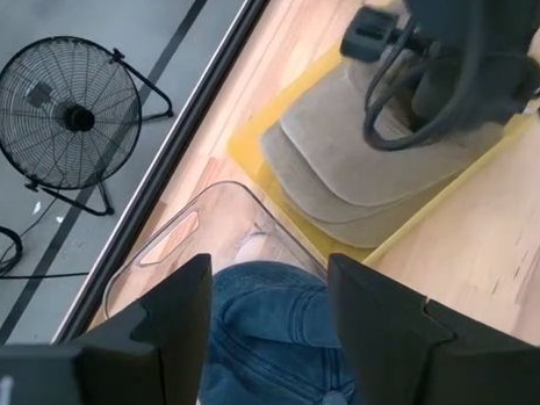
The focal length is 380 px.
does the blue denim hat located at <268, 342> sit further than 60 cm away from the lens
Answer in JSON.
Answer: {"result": false}
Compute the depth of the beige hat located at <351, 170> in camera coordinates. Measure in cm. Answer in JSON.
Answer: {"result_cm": 33.0}
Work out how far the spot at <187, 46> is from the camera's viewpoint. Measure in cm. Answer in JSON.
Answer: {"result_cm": 191.5}
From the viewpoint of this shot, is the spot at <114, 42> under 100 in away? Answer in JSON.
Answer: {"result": true}
